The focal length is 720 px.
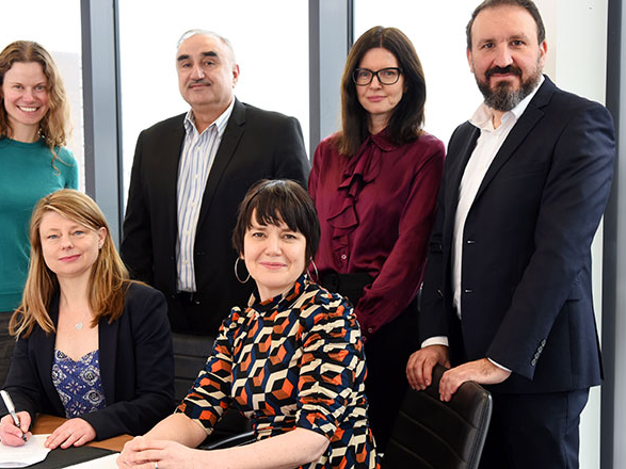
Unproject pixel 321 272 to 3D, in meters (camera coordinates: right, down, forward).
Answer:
(0.03, 0.12, 2.34)

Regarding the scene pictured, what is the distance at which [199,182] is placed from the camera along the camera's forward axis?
2636mm

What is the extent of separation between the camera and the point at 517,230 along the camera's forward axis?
6.10 ft

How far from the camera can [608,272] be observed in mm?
2290

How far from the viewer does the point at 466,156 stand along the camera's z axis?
2.08m

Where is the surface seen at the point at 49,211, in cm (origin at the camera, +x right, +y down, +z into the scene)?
(-80, -7, 215)

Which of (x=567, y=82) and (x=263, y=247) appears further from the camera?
(x=567, y=82)

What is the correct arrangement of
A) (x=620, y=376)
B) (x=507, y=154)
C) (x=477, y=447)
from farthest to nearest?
(x=620, y=376) → (x=507, y=154) → (x=477, y=447)

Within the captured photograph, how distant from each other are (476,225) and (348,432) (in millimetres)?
646

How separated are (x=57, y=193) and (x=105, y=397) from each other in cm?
65

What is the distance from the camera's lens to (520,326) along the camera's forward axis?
68.6 inches

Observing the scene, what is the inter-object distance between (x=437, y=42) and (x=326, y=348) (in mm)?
1571

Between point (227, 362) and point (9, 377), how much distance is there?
0.73 meters

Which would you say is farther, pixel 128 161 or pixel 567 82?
pixel 128 161

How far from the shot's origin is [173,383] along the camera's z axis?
2089mm

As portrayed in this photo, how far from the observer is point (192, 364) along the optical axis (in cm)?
226

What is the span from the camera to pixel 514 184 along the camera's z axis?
185 centimetres

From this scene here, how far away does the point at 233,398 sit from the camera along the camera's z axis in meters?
1.73

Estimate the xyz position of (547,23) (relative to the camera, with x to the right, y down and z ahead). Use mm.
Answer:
(746, -672, 2335)

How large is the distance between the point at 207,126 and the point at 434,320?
3.83 feet

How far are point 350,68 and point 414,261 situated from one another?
65cm

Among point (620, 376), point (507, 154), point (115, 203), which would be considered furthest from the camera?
point (115, 203)
